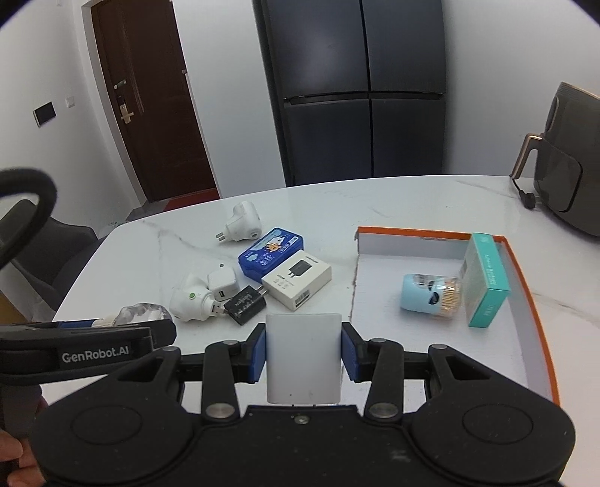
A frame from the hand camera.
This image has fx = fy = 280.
From this vantage point, how far off is the teal box located at (485, 280)? Use centimeters. -> 25.9 cm
The marble table located at (143, 243) nearer to the lens than the pale blue container located at (424, 295)? (yes/no) -> no
Which of the white block located at (302, 359) and the orange-edged tray located at (525, 300) is at the greater distance from the camera? -> the orange-edged tray
Identify the one closer to the camera: the spot at (206, 148) or the spot at (517, 125). -> the spot at (517, 125)
